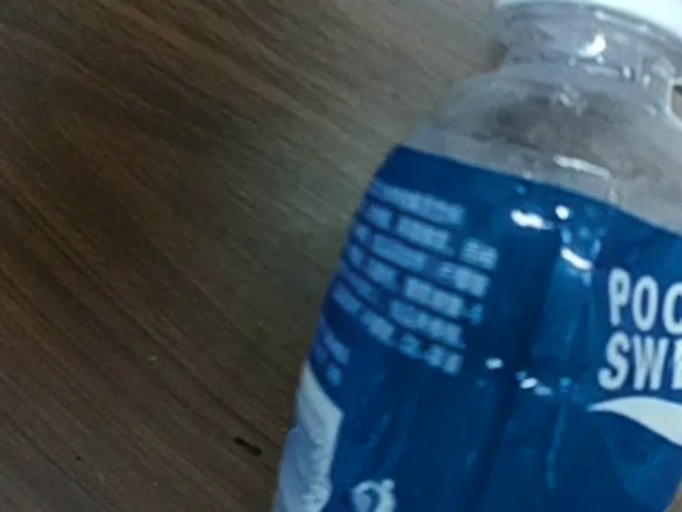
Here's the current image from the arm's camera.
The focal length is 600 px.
Report the point-to-point distance between the point at <532, 414> and the point at <240, 167>. [centimeters] -> 9.1 cm.
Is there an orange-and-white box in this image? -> No.
